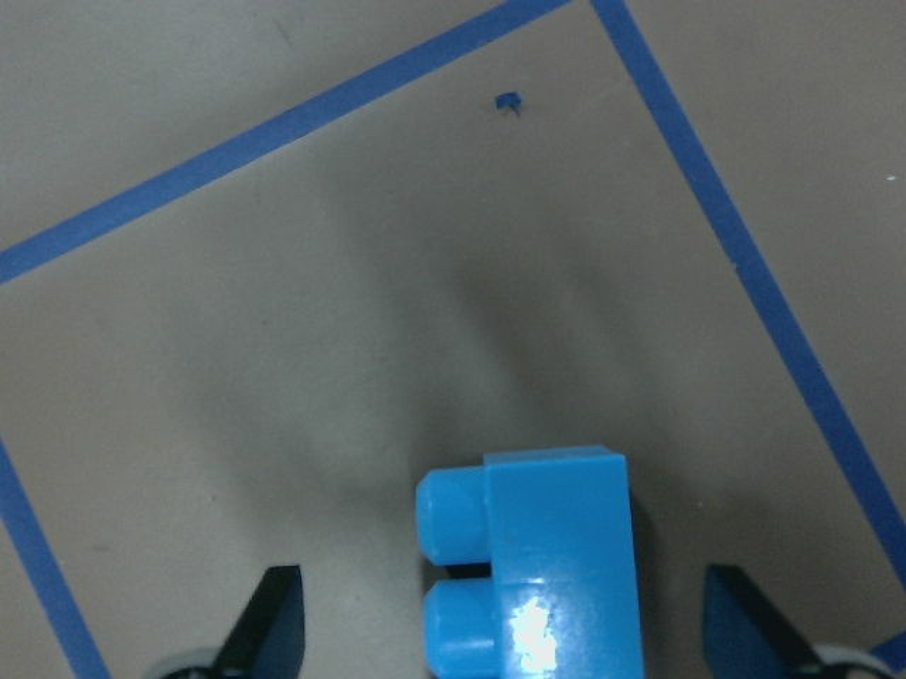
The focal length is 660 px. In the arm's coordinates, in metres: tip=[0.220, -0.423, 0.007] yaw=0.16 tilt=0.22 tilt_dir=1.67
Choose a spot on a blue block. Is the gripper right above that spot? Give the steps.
Blue block: at (542, 515)
Where the gripper would land: (507, 577)
Gap right in the picture ≈ 0.009 m
Gap up in the picture ≈ 0.016 m
Picture right, in the arm's axes = (cos(yaw), sin(yaw)) = (cos(0.16), sin(0.16)) = (0.987, 0.159)
Picture up, in the arm's axes = (-sin(yaw), cos(yaw)) = (-0.159, 0.987)
Move = gap right · picture right + gap up · picture up = 0.009 · (0.987, 0.159) + 0.016 · (-0.159, 0.987) = (0.006, 0.017) m
Target = tip + move = (0.220, -0.423) + (0.006, 0.017) = (0.226, -0.406) m
Length of the move = √(0.006² + 0.017²) = 0.018 m
Lined up (within 0.02 m)? 0.018 < 0.02, so yes
